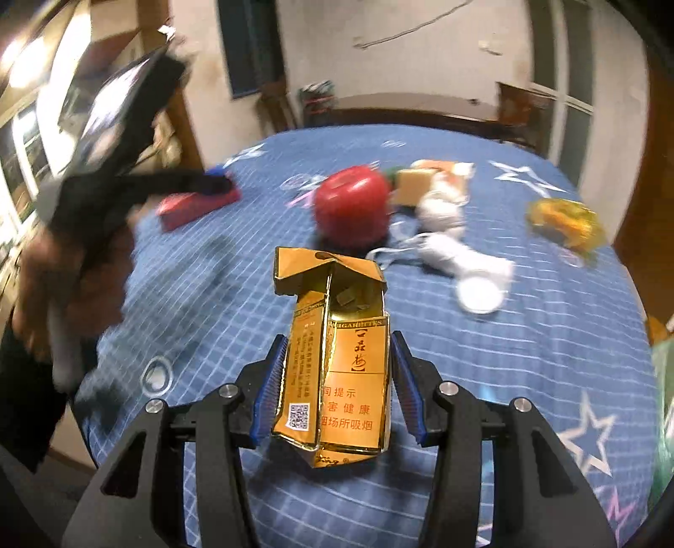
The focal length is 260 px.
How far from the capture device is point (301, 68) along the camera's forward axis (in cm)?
164.5

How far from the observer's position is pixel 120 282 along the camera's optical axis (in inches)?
4.80

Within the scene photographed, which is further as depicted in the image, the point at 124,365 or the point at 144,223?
the point at 144,223

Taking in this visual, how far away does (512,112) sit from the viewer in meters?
1.20

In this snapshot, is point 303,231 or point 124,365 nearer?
point 124,365

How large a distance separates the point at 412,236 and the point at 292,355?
0.18 metres

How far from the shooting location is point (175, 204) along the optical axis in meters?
0.31

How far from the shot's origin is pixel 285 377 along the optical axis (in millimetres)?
101

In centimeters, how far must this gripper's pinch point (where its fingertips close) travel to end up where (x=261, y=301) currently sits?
9.9

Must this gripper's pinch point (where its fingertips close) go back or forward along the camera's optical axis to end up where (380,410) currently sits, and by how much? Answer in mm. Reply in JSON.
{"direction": "back", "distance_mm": 40}

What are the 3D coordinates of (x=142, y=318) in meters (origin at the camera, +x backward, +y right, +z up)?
(-0.201, -0.198, -0.038)

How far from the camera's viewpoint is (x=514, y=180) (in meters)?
0.33

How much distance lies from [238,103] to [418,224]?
5.359 feet

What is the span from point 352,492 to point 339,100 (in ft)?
5.10

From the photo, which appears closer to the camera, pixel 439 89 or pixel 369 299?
pixel 369 299

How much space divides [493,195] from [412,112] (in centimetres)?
70.9

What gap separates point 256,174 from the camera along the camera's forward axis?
42.1cm

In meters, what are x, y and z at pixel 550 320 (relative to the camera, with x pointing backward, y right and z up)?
(-0.153, 0.166, -0.032)

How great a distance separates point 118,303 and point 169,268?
145mm

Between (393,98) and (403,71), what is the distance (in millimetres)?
673

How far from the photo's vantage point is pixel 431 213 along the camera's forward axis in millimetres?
220

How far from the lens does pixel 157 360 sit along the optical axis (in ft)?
0.55

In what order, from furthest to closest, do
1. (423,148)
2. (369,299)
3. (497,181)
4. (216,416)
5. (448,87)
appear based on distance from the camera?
(448,87) → (423,148) → (497,181) → (369,299) → (216,416)

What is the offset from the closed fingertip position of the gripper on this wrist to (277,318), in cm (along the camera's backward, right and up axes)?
(-6.0, -4.8, 0.8)

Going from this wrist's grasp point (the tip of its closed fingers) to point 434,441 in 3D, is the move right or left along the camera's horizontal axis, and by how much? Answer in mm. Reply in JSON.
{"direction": "right", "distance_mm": 27}

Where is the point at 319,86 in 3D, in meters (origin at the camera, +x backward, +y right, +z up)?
(-1.577, -0.153, 1.487)

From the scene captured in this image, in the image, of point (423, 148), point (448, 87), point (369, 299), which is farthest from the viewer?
point (448, 87)
